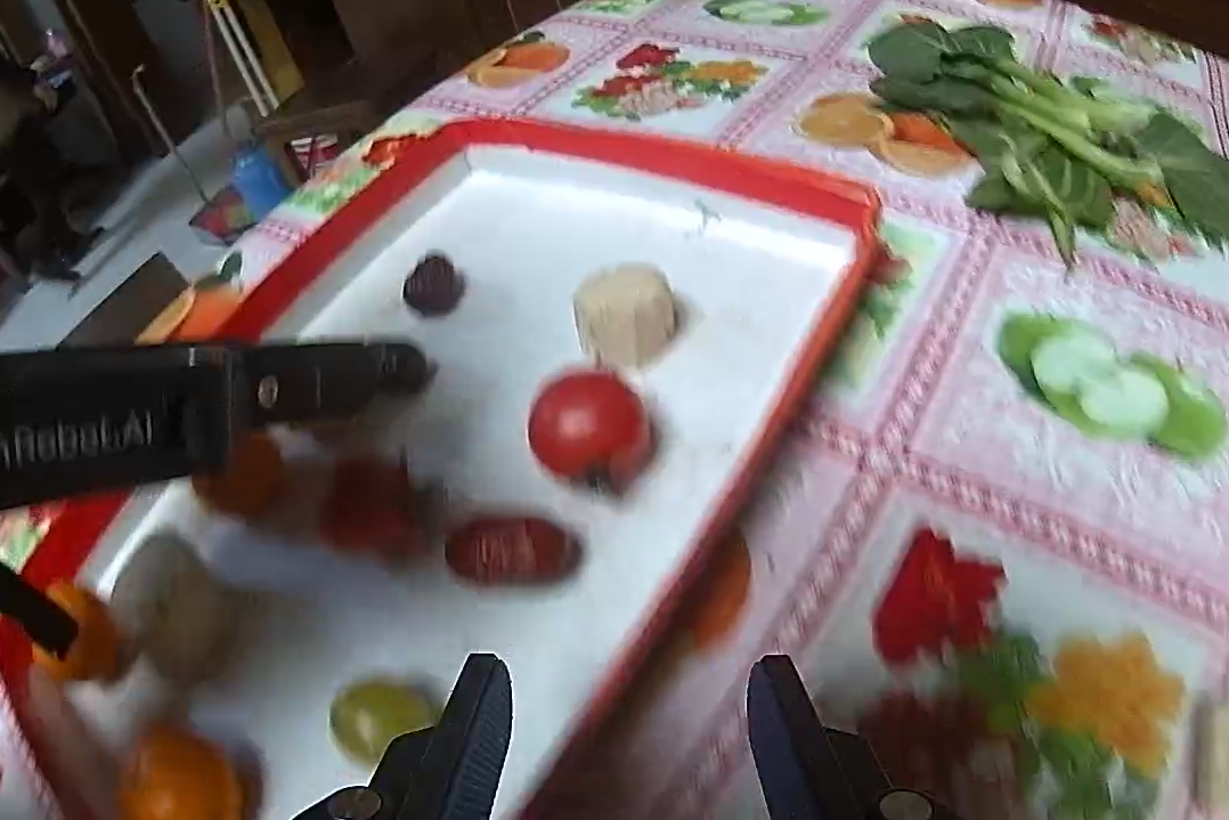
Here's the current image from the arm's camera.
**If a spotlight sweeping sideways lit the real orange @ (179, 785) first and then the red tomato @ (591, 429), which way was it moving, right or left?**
Right.

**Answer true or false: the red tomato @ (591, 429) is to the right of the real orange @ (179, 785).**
True.

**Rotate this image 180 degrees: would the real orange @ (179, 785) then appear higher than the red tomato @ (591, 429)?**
Yes.

